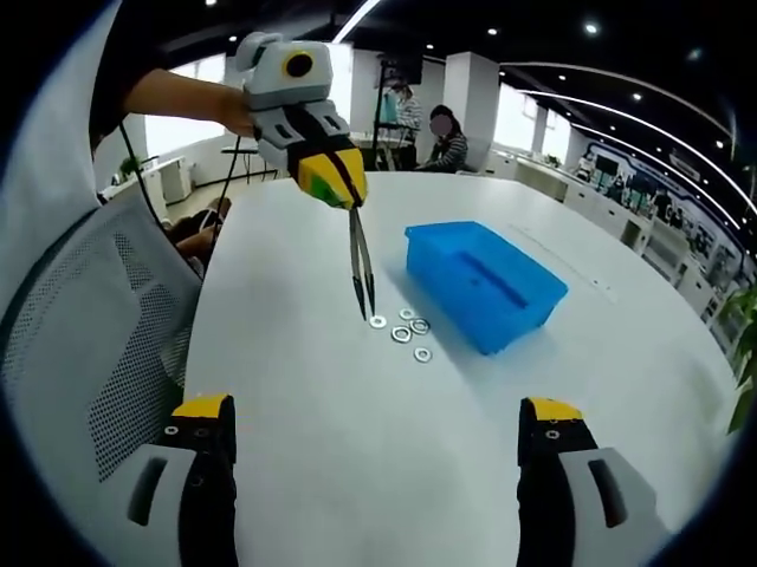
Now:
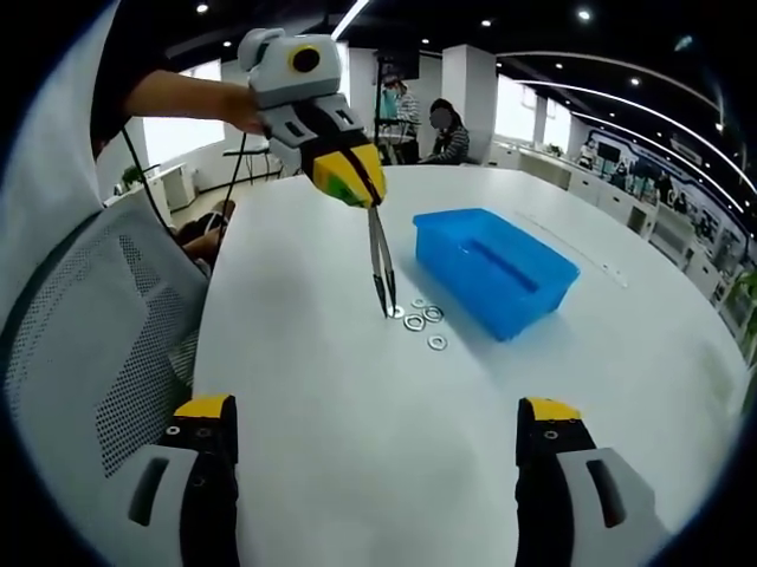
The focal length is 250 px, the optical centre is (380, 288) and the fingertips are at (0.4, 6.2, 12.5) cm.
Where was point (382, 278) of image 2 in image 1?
[361, 281]
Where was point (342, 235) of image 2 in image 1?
[333, 238]
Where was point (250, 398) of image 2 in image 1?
[245, 398]
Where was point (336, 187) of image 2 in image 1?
[319, 188]
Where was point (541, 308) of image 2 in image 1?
[527, 323]
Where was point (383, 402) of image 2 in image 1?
[368, 409]
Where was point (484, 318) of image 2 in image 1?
[470, 332]
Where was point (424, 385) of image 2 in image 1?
[408, 395]
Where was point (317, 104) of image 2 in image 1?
[306, 109]
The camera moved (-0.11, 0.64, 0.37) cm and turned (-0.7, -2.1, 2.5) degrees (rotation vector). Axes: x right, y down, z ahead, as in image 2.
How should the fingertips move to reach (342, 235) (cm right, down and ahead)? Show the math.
Match in image 1: (333, 238)
Lens distortion: small
Without the rotation = (333, 238) rotated by (0.7, 2.1, -2.5) degrees = (340, 237)
Parallax in x = 340 - 342 = -2 px, too small to triangulate
Estimated depth ≈ 34.9 cm
Right of the camera ≈ -5.5 cm
Down from the camera ≈ -7.6 cm
From the fingertips = (right, down, depth) - fingertips = (-5.5, -7.6, 34.9) - (0.4, 6.2, 12.5) = (-5.9, -13.8, 22.4) cm
Between the fingers? no
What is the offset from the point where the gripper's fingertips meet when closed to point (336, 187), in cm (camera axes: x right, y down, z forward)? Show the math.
Match in image 1: (319, 188)
Lens distortion: too large to triangulate
Estimated depth ≈ 15.4 cm
Right of the camera ≈ -2.9 cm
Down from the camera ≈ -6.7 cm
From the fingertips = (right, down, depth) - fingertips = (-2.9, -6.7, 15.4) - (0.4, 6.2, 12.5) = (-3.3, -12.9, 2.9) cm
Between the fingers? no
